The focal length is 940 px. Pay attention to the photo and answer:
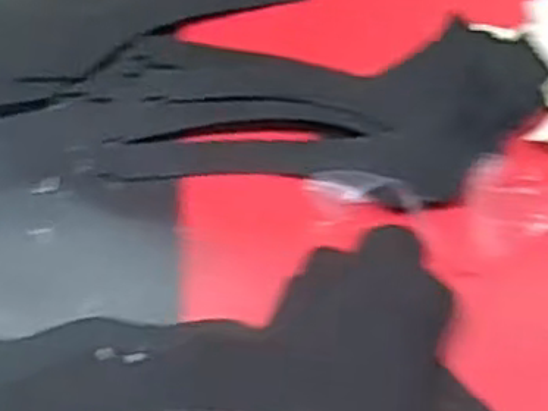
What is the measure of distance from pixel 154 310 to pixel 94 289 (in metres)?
0.03

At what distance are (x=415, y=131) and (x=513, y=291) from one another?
8.2 centimetres

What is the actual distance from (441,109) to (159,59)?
0.13 meters

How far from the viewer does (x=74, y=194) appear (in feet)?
1.35

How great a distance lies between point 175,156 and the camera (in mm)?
424

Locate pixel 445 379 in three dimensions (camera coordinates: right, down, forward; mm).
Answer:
(67, 67, 372)

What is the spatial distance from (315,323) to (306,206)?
55mm

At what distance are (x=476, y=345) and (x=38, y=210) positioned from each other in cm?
19.3

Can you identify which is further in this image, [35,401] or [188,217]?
[188,217]

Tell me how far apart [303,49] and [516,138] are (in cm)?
10.8

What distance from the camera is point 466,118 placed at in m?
0.43

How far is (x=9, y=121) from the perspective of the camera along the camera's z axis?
1.405 feet

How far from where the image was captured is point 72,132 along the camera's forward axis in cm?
42.6

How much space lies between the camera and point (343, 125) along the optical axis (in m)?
0.43

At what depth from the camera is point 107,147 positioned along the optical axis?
0.42 meters

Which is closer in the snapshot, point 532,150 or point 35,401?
point 35,401

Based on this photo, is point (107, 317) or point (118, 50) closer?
point (107, 317)

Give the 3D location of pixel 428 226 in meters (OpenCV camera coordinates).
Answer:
(0.065, 0.009, 0.401)

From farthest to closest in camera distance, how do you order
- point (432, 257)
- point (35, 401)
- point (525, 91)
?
point (525, 91) > point (432, 257) > point (35, 401)

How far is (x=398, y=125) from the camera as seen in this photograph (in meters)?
0.42

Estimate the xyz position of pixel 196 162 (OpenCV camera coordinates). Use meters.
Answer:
(-0.035, -0.020, 0.423)

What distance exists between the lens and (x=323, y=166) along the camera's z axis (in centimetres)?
42.0

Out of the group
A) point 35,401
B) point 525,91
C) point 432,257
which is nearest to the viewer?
point 35,401
